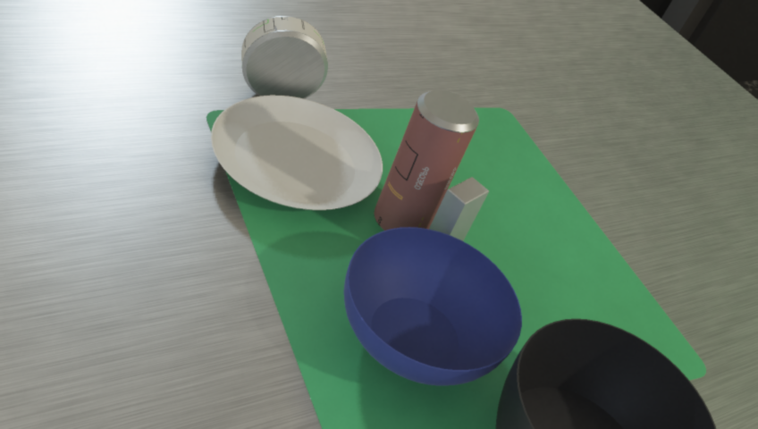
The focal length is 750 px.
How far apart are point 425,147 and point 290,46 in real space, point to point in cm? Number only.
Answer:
20.2
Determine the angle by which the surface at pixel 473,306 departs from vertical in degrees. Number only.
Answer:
44
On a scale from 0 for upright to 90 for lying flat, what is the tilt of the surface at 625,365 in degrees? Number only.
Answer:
8
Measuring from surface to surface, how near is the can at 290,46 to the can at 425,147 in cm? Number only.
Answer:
14.3
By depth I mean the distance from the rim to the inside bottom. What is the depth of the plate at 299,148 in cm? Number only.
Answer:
1.4
